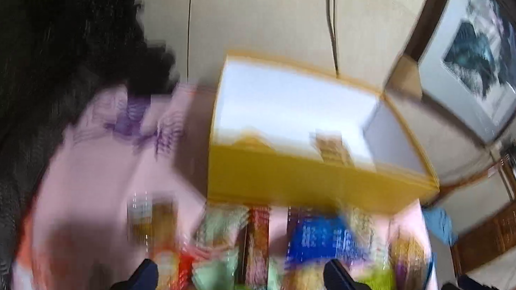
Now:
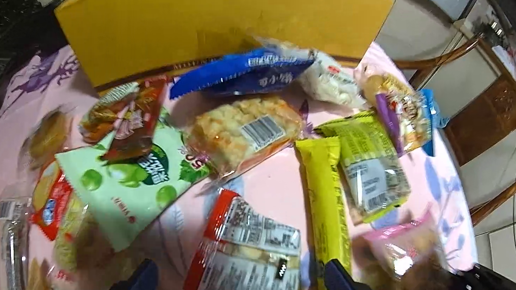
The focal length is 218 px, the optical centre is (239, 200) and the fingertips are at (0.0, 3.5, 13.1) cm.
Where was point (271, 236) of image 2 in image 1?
out of view
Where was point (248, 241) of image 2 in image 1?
out of view
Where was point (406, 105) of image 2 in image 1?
[414, 265]
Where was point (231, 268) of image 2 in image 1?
out of view
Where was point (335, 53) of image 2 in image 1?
[381, 209]
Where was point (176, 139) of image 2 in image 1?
[274, 277]
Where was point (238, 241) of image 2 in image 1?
out of view
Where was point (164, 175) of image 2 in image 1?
out of view
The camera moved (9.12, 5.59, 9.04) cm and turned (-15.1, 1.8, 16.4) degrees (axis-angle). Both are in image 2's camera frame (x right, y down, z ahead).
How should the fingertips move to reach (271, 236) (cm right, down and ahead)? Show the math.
In image 1: out of view, so can't triangulate
Depth by eye: about 12.2 cm
Right of the camera = (x - centre x) * depth / focal length = (271 - 239) * 12.2 / 218 = 1.8 cm
Down from the camera = (y - centre y) * depth / focal length = (236 - 200) * 12.2 / 218 = 2.0 cm
From the fingertips = (right, down, depth) - fingertips = (1.8, 2.0, 12.2) - (0.0, 3.5, 13.1) = (1.8, -1.5, -0.9) cm
Would the fingertips close on that exact spot? maybe
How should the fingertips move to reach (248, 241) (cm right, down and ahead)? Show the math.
In image 1: out of view, so can't triangulate
Depth by eye: about 12.6 cm
Right of the camera = (x - centre x) * depth / focal length = (248 - 239) * 12.6 / 218 = 0.5 cm
Down from the camera = (y - centre y) * depth / focal length = (241 - 200) * 12.6 / 218 = 2.4 cm
From the fingertips = (right, down, depth) - fingertips = (0.5, 2.4, 12.6) - (0.0, 3.5, 13.1) = (0.5, -1.1, -0.5) cm
Would the fingertips close on that exact spot? maybe
